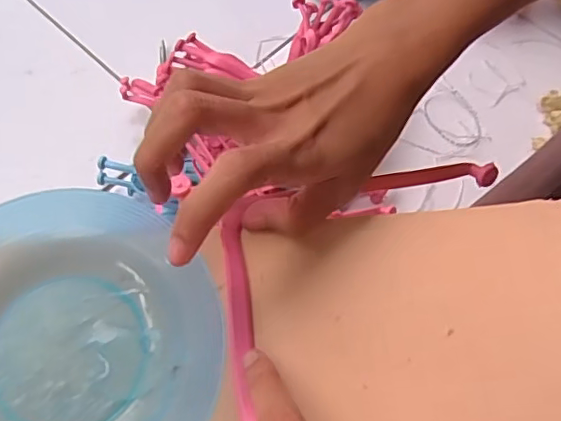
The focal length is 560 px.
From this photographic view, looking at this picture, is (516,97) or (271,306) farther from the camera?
(516,97)

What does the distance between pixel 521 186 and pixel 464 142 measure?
241 mm

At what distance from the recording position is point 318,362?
244 mm

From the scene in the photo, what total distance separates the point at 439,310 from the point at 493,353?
1.07 inches

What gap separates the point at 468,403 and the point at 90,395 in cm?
15.6

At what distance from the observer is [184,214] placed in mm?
196

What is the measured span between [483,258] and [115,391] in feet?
0.57

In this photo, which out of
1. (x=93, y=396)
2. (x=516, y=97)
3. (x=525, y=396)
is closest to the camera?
(x=93, y=396)

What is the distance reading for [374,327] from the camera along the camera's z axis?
0.25 meters

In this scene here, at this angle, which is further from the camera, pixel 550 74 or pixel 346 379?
pixel 550 74

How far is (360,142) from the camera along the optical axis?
0.24 m

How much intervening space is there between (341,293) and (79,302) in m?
0.12

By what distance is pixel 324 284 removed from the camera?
257 mm

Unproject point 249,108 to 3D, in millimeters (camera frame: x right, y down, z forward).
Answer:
(-13, -42, 227)

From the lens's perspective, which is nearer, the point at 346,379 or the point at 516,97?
the point at 346,379

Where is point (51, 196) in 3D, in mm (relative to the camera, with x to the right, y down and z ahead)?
(-101, -6, 237)

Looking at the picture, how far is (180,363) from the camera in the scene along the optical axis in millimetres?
223

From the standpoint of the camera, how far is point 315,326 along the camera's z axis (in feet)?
0.82

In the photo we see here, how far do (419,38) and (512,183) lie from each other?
0.14m

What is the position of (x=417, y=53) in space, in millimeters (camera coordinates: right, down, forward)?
(61, -71, 257)

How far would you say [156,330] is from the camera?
0.24m

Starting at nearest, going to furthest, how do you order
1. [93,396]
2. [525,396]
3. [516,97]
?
[93,396]
[525,396]
[516,97]

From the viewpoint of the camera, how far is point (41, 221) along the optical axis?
238 millimetres
